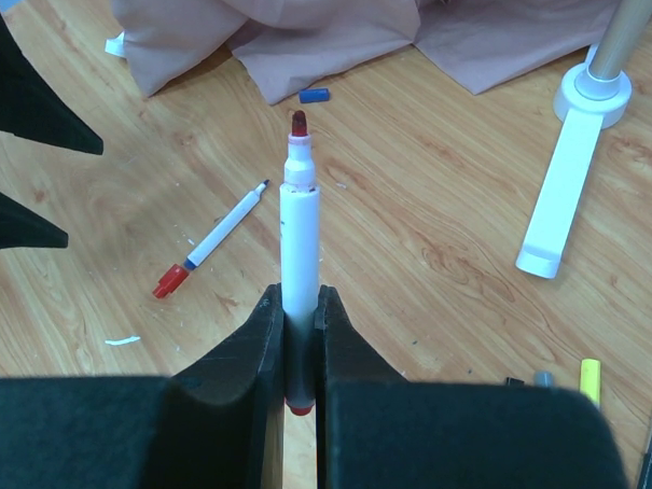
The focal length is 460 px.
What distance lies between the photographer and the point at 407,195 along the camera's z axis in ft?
1.38

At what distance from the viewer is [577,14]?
43.0 cm

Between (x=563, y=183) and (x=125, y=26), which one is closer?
(x=563, y=183)

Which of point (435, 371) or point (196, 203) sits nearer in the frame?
point (435, 371)

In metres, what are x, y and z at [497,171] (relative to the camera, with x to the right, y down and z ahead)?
(0.154, -0.065, 0.413)

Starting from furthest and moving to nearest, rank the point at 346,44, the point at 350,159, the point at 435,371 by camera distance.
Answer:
the point at 346,44 → the point at 350,159 → the point at 435,371

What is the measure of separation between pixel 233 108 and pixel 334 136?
122 millimetres

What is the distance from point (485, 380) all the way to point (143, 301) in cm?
29.9

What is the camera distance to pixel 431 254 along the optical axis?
1.289ft

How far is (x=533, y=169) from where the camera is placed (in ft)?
1.34

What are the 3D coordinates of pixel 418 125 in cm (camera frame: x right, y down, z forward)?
(9.0, -11.6, 44.8)

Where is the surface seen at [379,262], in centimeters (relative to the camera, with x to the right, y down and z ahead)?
(4.6, 1.5, 39.8)

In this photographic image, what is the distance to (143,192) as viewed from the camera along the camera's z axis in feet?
1.56

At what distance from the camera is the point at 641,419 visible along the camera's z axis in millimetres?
318

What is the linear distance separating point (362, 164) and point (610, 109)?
0.712ft

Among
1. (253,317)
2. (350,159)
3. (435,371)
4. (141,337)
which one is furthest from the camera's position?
(350,159)

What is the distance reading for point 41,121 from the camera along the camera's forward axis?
1.086ft

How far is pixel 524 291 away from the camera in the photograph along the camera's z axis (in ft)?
1.21

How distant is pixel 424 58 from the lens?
480mm

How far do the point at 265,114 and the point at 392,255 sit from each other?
0.21m

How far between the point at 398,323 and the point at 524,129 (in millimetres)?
217

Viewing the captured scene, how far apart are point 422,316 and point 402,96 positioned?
0.23 meters

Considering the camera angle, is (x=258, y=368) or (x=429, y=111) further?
(x=429, y=111)
